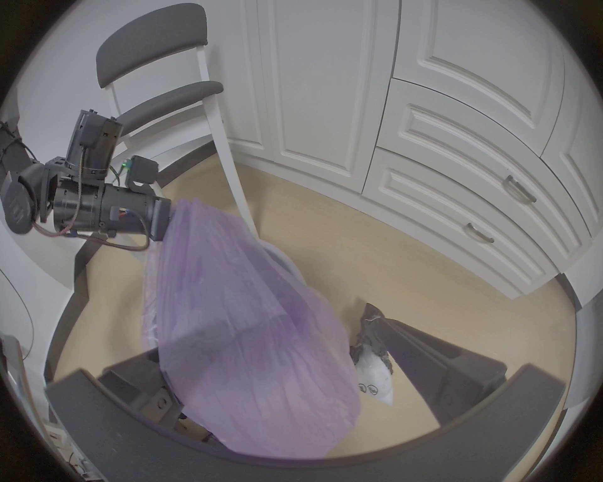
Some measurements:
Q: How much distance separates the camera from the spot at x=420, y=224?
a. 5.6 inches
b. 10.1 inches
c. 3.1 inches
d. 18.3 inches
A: d
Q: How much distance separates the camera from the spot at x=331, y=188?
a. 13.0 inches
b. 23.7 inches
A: b
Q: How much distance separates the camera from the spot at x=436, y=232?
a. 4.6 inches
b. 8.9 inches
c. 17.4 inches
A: c
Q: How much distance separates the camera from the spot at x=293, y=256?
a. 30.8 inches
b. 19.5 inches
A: b
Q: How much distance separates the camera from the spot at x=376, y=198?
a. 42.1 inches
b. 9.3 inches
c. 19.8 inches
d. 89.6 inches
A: c
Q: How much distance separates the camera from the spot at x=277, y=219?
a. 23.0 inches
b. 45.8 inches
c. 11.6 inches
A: a
